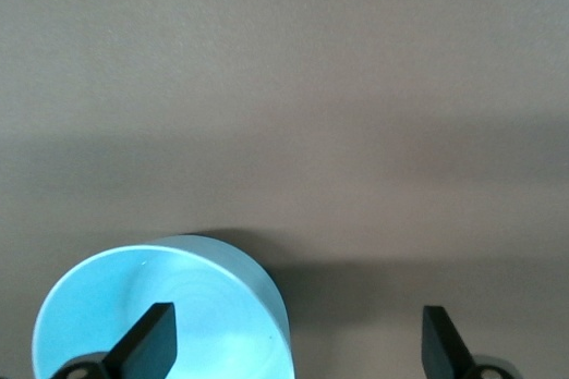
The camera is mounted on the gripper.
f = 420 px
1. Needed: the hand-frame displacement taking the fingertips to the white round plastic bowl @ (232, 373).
1.6 inches left / 2.4 inches down / 2.2 inches forward
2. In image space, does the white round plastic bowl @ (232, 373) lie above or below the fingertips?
below
